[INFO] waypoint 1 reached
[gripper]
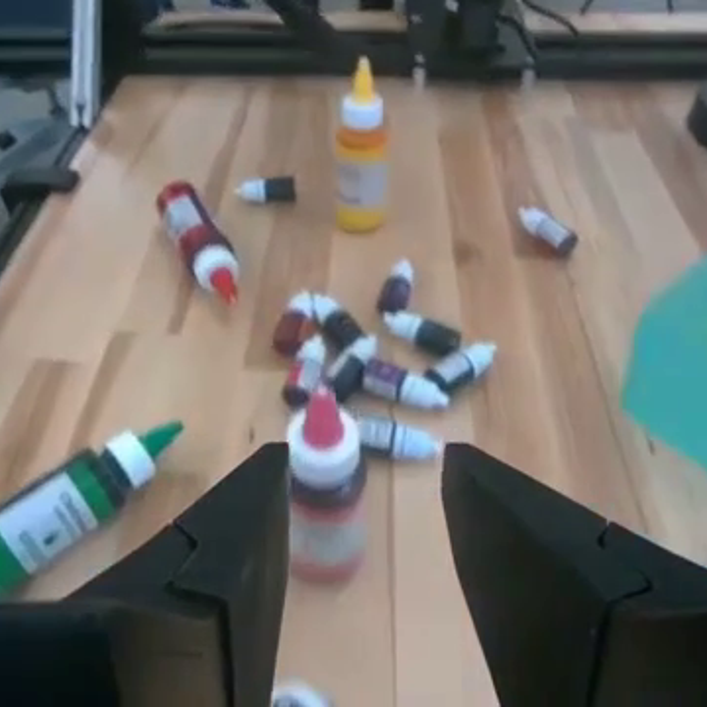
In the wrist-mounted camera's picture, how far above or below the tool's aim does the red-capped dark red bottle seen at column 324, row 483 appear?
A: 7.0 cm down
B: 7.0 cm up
A
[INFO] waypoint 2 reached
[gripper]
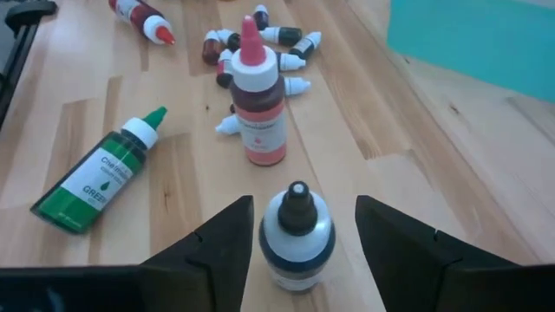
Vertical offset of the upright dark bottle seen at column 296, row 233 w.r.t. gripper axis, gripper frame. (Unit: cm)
1.5 cm down.
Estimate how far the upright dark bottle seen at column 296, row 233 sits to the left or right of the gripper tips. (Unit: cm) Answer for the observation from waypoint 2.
0.3 cm left.
